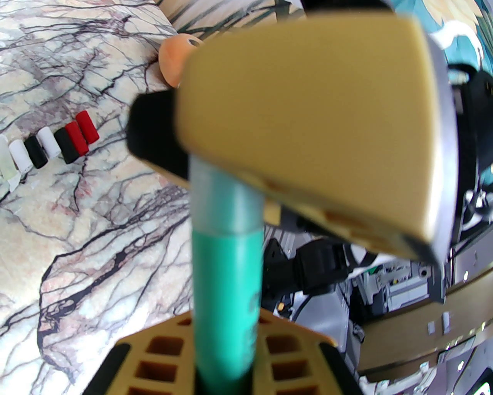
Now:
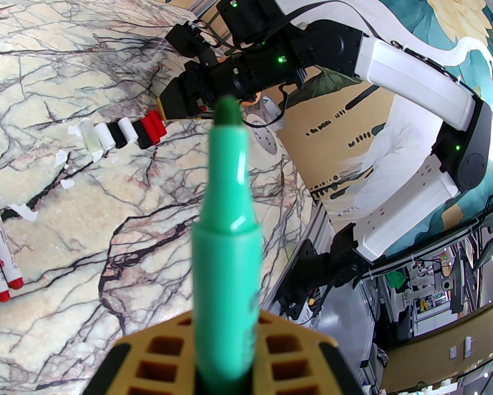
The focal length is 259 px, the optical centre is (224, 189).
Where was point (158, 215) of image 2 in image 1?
[91, 247]
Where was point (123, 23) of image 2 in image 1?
[58, 7]
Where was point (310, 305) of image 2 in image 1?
[280, 311]
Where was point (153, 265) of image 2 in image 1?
[93, 309]
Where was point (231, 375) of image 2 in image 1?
on the gripper
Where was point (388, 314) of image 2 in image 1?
[361, 296]
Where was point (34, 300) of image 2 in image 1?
out of view
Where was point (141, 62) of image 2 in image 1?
[73, 51]
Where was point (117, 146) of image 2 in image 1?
[36, 166]
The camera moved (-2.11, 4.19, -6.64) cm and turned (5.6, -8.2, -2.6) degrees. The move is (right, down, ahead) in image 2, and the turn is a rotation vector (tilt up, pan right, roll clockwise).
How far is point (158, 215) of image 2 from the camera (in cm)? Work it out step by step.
In image 1: (91, 247)
Lens distortion: too large to triangulate
Depth ≈ 29.6 cm
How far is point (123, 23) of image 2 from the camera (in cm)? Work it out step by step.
In image 1: (58, 7)
Lens distortion: too large to triangulate
Depth ≈ 38.7 cm
